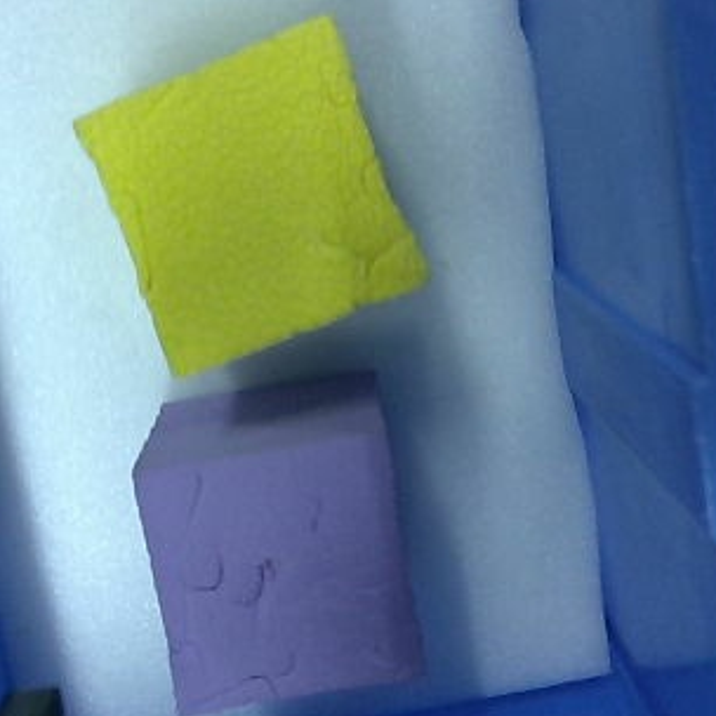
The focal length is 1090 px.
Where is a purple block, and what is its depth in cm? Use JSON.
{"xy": [264, 488], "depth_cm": 24.0}
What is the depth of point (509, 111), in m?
0.28
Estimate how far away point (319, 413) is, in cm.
26.0
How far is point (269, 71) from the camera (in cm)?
22.1
